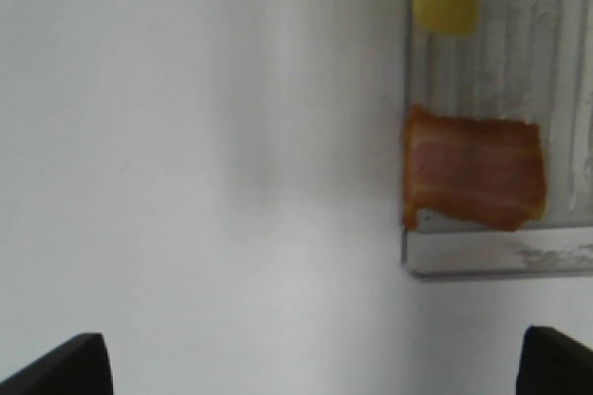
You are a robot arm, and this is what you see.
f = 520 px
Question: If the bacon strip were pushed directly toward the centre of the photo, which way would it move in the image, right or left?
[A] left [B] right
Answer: [A]

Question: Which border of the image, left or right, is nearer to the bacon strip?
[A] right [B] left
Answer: [A]

